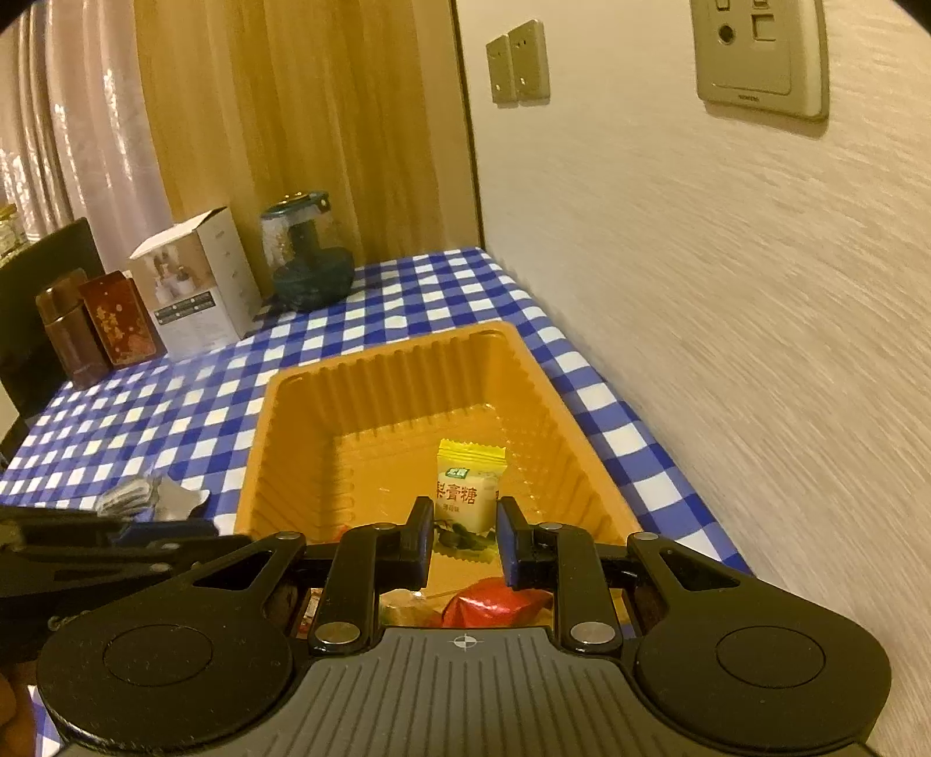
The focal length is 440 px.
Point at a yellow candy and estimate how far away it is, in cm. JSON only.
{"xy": [469, 495], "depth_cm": 14.1}
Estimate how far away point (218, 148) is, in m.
0.520
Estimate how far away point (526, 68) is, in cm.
34.6
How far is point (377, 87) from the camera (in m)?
0.533
